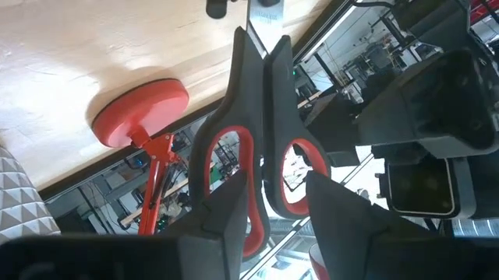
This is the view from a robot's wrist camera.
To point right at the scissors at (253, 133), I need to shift 1cm left and 2cm up.
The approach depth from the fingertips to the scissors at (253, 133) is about 1cm.
